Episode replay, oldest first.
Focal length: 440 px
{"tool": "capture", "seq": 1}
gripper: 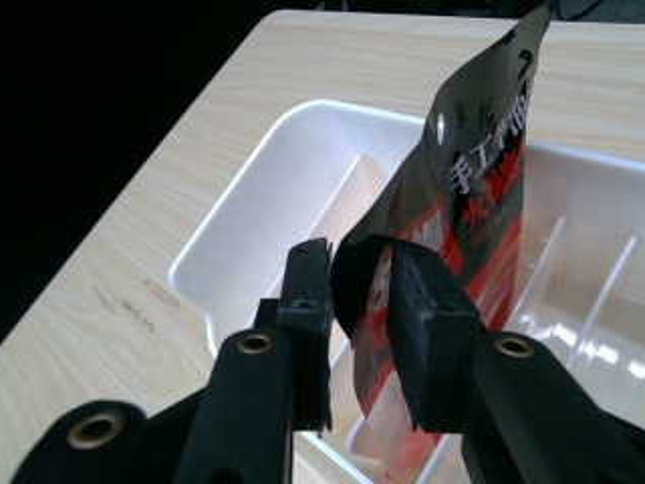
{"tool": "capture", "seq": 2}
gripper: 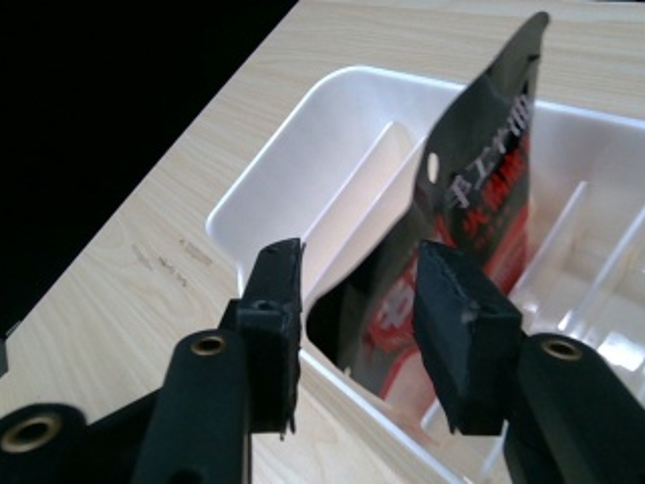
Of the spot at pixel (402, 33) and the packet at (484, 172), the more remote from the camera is the spot at pixel (402, 33).
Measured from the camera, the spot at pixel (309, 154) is 10.0 inches away.
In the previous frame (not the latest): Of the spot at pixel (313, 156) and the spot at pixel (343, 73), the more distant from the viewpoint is the spot at pixel (343, 73).
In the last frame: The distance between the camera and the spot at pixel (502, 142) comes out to 5.5 inches.
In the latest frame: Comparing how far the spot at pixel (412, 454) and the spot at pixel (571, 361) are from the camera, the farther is the spot at pixel (412, 454).
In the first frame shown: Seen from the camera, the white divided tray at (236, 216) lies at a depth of 9.0 inches.
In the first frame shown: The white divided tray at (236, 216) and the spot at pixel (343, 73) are 8.2 inches apart.
